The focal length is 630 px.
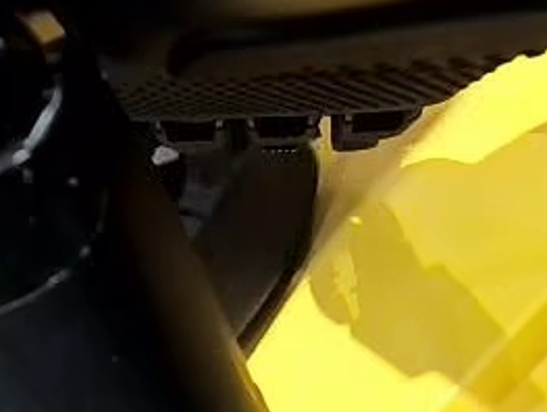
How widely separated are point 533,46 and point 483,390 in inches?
3.72

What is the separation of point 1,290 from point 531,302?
0.122 meters

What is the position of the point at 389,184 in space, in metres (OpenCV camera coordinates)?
(0.041, -0.008, 0.234)

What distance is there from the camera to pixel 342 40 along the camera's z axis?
2.50 inches

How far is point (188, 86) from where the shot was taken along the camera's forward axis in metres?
0.069

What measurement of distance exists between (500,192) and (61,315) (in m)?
0.147

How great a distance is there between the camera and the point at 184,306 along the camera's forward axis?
66 mm

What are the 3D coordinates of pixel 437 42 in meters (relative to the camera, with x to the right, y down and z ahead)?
(0.016, -0.016, 0.065)

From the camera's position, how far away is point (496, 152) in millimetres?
191

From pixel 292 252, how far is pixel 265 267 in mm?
14

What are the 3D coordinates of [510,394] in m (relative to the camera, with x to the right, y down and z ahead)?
(0.051, 0.041, 0.139)

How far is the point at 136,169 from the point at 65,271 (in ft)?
0.041

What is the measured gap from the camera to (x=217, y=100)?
0.073 m

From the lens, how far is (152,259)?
0.207ft

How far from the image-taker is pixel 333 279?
227 mm

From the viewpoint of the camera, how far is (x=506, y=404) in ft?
0.454

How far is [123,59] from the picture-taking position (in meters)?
0.064
